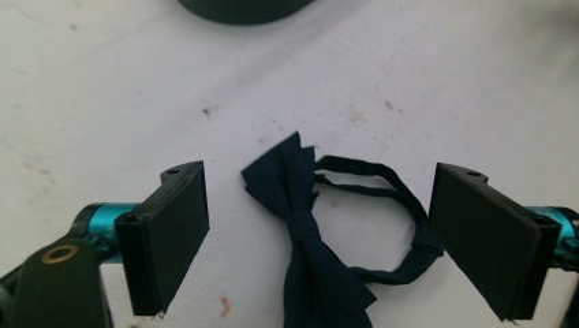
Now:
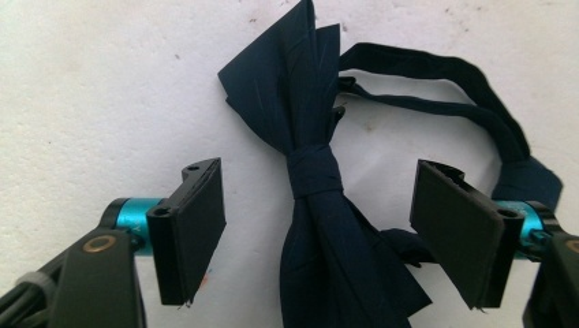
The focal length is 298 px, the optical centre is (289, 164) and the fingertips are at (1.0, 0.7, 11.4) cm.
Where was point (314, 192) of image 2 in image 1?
[304, 237]
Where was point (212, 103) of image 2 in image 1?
[235, 189]
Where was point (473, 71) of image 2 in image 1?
[391, 171]
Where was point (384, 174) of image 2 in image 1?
[346, 233]
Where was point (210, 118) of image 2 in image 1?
[234, 198]
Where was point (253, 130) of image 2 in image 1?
[263, 205]
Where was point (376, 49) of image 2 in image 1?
[335, 159]
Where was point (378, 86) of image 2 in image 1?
[338, 180]
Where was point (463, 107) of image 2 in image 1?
[389, 191]
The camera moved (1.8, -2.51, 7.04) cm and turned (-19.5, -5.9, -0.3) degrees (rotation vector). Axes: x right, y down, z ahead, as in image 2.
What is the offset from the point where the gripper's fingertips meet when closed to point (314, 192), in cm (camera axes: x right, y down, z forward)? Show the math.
Match in image 1: (304, 237)
Lens distortion: small
Without the rotation = (304, 237) rotated by (19.5, 5.9, 0.3) degrees = (334, 134)
Shift in y = 134 - 192 = -58 px
Pixels from centre = 134 - 164 = -30 px
Depth = (focal length * move down - pixels from centre * move ahead) / shift = (298 * (-2.51) - (-30) * 7.04) / (-58) = (-747.98 - (-211.2)) / (-58) = -536.78 / (-58) = 9.3 cm
Right of the camera = (x - centre x) * depth / focal length = (314 - 289) * 9.3 / 298 = 0.8 cm
Down from the camera = (y - centre y) * depth / focal length = (192 - 164) * 9.3 / 298 = 0.9 cm
Offset = (right, down, depth) - fingertips = (0.8, 0.9, 9.3) - (1.0, 0.7, 11.4) = (-0.2, 0.2, -2.1) cm
Between the fingers? yes
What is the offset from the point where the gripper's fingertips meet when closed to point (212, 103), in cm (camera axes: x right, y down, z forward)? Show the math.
Match in image 1: (235, 189)
Lens distortion: small
Without the rotation = (235, 189) rotated by (19.5, 5.9, 0.3) degrees = (266, 86)
Shift in x = 266 - 212 = 54 px
Pixels from centre = 266 - 289 = -23 px
Depth = (focal length * move right - pixels from centre * move ahead) / shift = (298 * 1.8 - (-23) * 7.04) / 54 = (536.4 - (-161.92)) / 54 = 698.32 / 54 = 12.9 cm
Right of the camera = (x - centre x) * depth / focal length = (212 - 289) * 12.9 / 298 = -3.3 cm
Down from the camera = (y - centre y) * depth / focal length = (103 - 164) * 12.9 / 298 = -2.6 cm
Offset = (right, down, depth) - fingertips = (-3.3, -2.6, 12.9) - (1.0, 0.7, 11.4) = (-4.3, -3.3, 1.5) cm
Between the fingers? no
